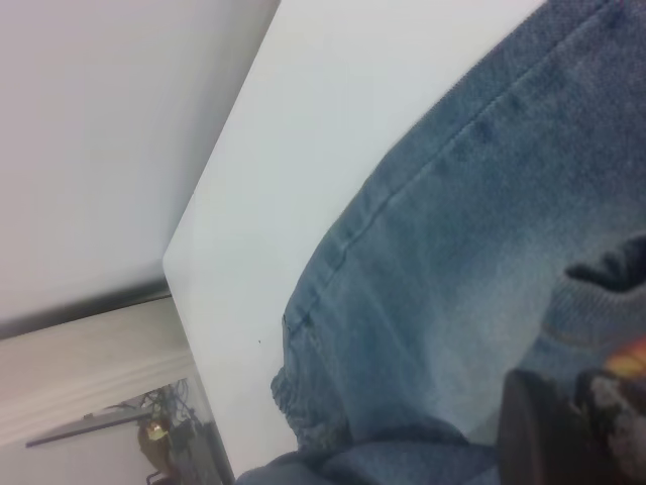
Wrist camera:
### Give me the depth of the spot at pixel x=160, y=240.
79.9 cm or so.

### Tell me how far into the scene the spot at pixel x=538, y=390 sits, measured from the camera.
About 11.3 cm.

### What is the range offset of the spot at pixel x=32, y=77 behind the spot at pixel x=411, y=29?
That's about 14.6 cm.

### I'm trying to figure out if the spot at pixel x=560, y=21 or the spot at pixel x=362, y=267 is closer to the camera. Which?
Going with the spot at pixel x=560, y=21.

### The spot at pixel x=231, y=343 is less than 90 cm from camera, true? Write 1 for yes and 0 for no.
1

